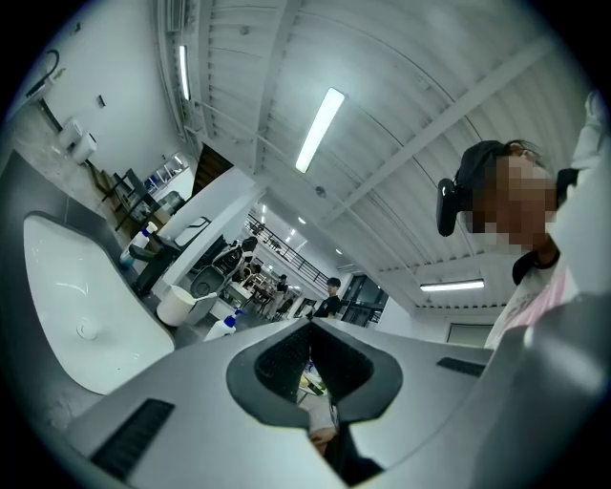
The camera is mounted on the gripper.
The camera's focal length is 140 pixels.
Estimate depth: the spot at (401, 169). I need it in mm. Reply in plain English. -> The depth of the spot at (401, 169) is 1411 millimetres.
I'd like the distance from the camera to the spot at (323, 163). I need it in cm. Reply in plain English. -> The spot at (323, 163) lies at roughly 200.6 centimetres from the camera.
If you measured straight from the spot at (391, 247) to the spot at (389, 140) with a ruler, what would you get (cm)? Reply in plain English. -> The distance from the spot at (391, 247) to the spot at (389, 140) is 185.6 centimetres.
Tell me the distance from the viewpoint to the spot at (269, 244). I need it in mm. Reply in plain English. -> The range from the camera to the spot at (269, 244) is 5186 millimetres.
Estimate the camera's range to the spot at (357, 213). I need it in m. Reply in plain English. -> The depth of the spot at (357, 213) is 2.383 metres.
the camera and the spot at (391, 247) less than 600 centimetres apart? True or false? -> True
